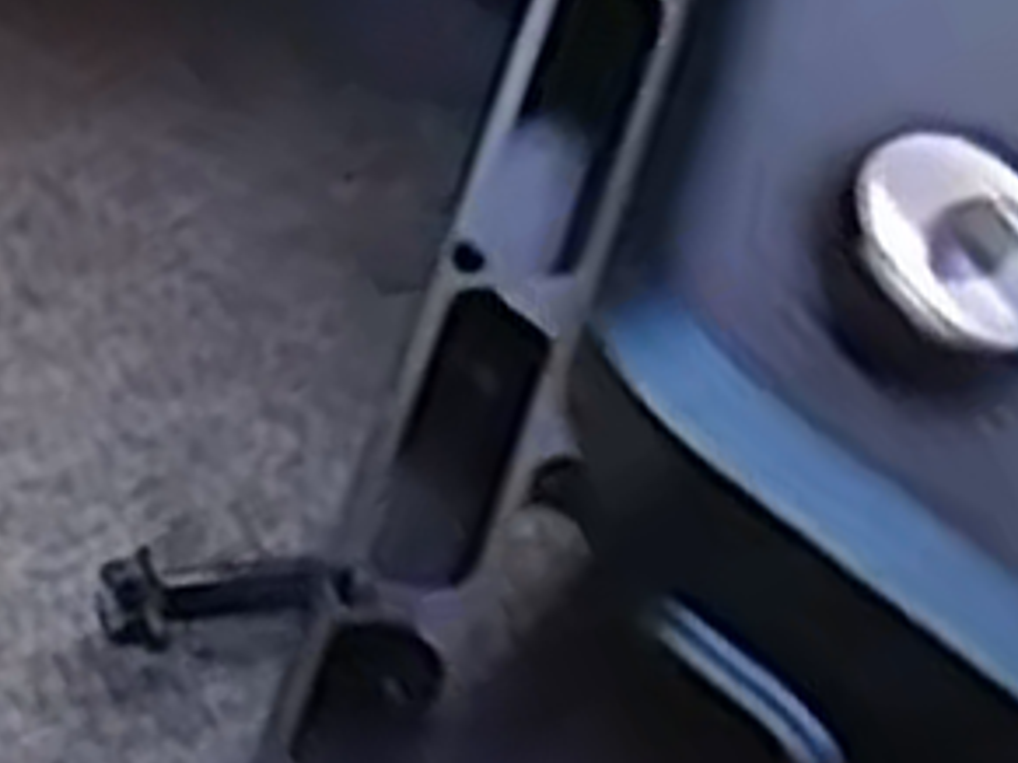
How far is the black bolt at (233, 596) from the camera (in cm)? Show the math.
Endpoints: (96, 597), (335, 597)
Real size ≈ 4.3 cm
Size in the image = 335 - 96 = 239 px
Focal length ≈ 2660 px
Distance from the camera = focal length · real size / size in the image = 2660 · 4.3 / 239 = 47.9 cm
